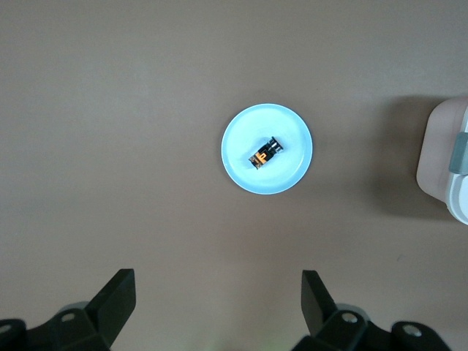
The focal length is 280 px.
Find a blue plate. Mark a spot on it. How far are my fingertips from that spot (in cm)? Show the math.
Where the fingertips would meet: pixel (218, 285), depth ≈ 16.4 cm
Blue plate: pixel (260, 122), depth ≈ 58.2 cm
Forward = object depth - fingertip depth = 58.2 - 16.4 = 41.8 cm
Right of the fingertips ≈ 6.0 cm
Down from the fingertips ≈ -17.7 cm
Total distance = √(forward² + right² + down²) = √(41.8² + 6.0² + (-17.7)²) = 45.8 cm
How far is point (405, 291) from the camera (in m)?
0.653
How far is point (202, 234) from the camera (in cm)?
63.8
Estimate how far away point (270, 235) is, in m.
0.635
